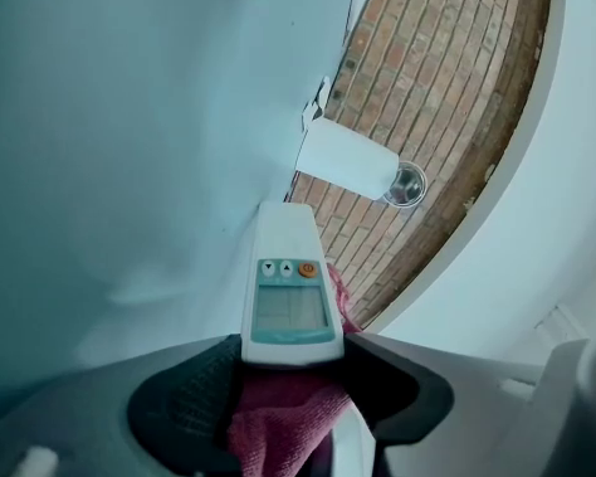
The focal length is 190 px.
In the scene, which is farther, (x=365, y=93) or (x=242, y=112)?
(x=365, y=93)

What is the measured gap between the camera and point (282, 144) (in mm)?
198

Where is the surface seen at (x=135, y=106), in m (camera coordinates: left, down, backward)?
(0.035, -0.029, -0.028)

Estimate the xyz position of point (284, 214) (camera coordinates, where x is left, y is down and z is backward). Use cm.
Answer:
(1.0, -1.9, -14.9)

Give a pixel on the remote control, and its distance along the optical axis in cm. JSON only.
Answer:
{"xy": [291, 283], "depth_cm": 10.7}

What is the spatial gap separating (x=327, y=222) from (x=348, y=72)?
0.525m

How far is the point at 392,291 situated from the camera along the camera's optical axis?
884mm

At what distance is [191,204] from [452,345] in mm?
1441

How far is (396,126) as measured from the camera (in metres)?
0.534

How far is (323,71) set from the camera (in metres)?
0.233

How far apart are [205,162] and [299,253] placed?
0.077 metres

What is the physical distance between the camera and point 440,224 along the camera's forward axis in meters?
0.682

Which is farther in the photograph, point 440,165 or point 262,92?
point 440,165

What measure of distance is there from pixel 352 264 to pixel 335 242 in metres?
0.146

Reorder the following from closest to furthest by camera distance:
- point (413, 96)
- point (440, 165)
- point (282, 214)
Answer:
point (282, 214)
point (413, 96)
point (440, 165)

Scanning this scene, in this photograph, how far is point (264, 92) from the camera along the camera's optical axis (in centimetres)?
9.2

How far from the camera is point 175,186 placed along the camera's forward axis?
57mm

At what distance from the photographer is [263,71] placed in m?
0.076

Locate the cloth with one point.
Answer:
(279, 429)
